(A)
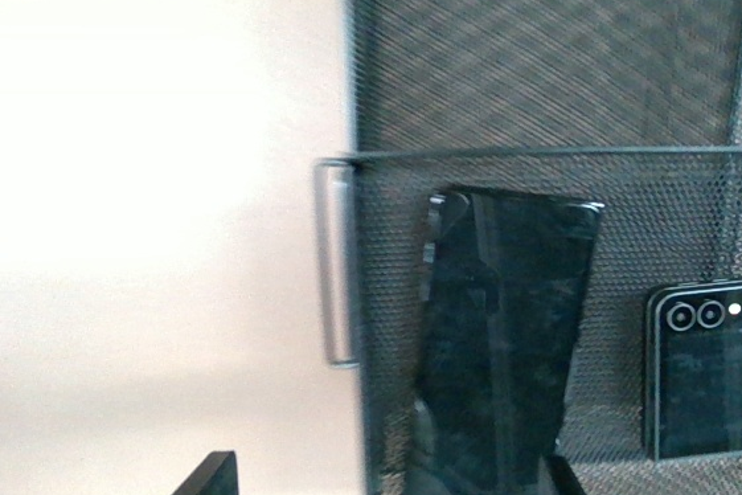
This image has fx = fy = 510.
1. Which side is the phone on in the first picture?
right
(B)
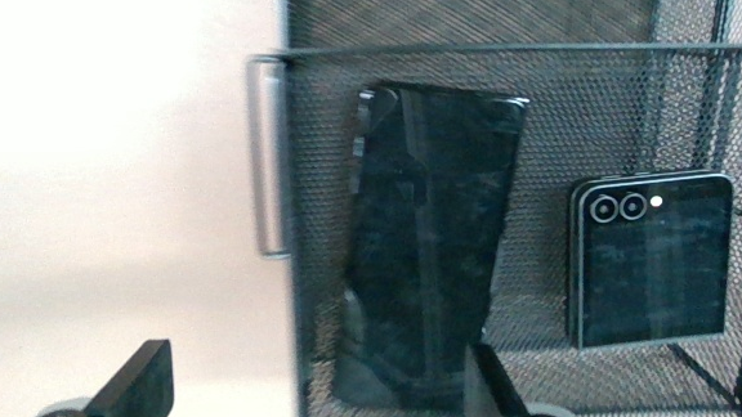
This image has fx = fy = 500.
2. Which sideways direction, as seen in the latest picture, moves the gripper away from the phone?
left
